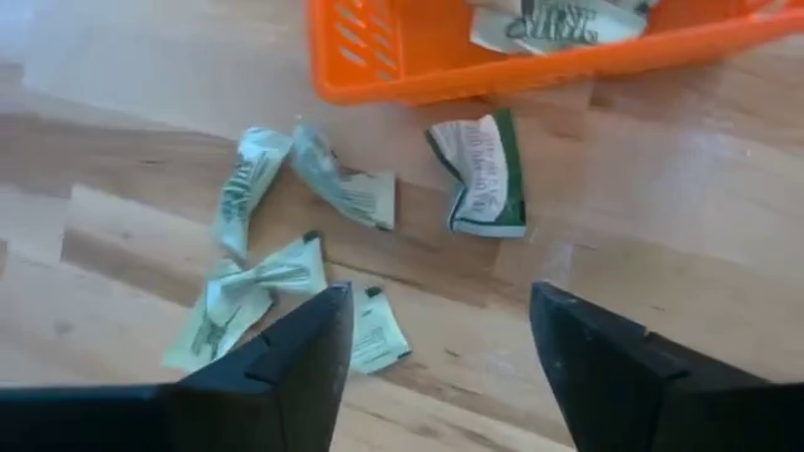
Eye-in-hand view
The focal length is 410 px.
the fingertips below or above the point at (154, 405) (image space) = above
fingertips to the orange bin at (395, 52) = left: 16 mm, up: 64 mm, forward: 88 mm
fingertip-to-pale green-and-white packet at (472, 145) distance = 79 mm
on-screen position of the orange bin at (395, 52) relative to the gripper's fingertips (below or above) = above
